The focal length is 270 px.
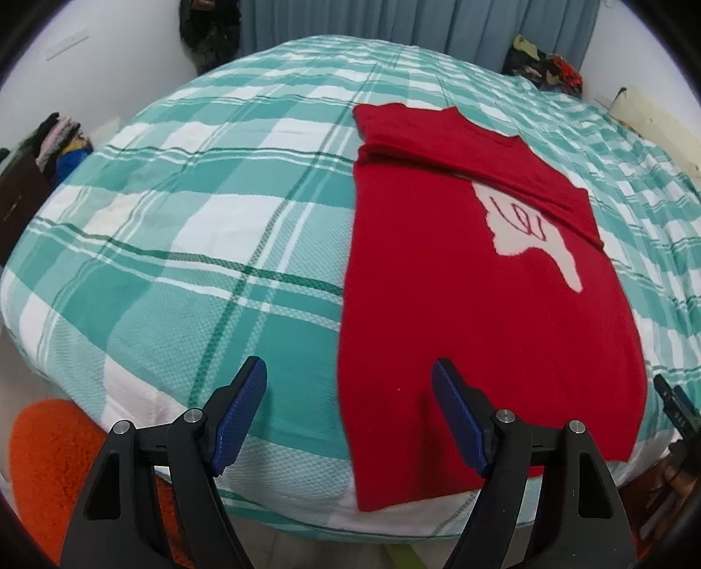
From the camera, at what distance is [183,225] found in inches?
7.66

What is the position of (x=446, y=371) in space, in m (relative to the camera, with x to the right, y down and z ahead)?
(0.038, 0.031, 0.095)

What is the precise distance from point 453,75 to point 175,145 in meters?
0.829

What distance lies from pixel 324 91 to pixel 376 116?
0.530ft

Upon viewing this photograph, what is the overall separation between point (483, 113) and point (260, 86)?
45.5 cm

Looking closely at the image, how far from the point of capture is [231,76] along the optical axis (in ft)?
1.460

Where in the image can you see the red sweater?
[473, 315]

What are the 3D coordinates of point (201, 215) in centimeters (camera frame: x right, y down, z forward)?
(-12.3, -6.4, 20.1)

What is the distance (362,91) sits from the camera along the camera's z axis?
15.20 inches

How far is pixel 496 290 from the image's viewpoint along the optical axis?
0.169m

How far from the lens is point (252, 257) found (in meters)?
0.175

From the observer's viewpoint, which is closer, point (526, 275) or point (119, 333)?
point (119, 333)

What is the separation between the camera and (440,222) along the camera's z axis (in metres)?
0.201

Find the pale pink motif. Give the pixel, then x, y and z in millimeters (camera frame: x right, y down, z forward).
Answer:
[526,228], at (176, -61, 218)

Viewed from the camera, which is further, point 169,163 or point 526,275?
point 169,163

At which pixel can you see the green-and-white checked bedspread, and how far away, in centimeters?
(175,210), 20.6 centimeters

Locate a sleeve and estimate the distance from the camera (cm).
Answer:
(482, 158), 28.1 cm

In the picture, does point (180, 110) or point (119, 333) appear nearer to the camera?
point (119, 333)

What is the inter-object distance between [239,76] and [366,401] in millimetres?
684

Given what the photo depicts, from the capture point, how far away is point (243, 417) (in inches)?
3.31

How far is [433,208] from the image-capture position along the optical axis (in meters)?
0.210
